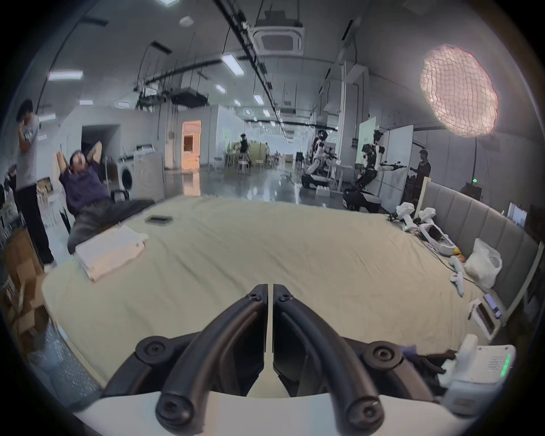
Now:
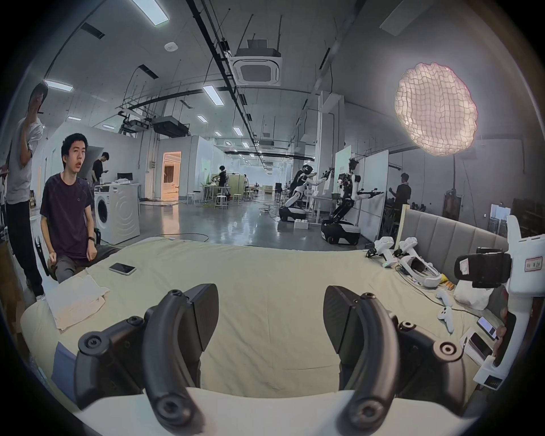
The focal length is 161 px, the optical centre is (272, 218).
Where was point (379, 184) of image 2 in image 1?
[402, 158]
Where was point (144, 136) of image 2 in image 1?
[161, 109]
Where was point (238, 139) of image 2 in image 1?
[258, 108]
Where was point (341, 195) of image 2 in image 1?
[364, 165]
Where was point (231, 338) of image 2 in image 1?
[276, 269]
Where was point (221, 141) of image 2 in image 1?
[241, 109]
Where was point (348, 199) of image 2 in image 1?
[371, 169]
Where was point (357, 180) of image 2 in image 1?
[381, 152]
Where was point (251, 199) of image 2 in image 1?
[272, 167]
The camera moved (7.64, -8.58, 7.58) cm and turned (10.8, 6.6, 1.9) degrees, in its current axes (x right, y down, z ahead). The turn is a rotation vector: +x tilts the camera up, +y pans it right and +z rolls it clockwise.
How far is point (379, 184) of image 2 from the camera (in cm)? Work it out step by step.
In image 1: (402, 158)
Lens distortion: too large to triangulate
Depth by eye ≈ 250.8 cm
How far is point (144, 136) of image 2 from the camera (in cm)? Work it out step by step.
In image 1: (161, 109)
Lens distortion: too large to triangulate
Depth by eye ≈ 503.7 cm
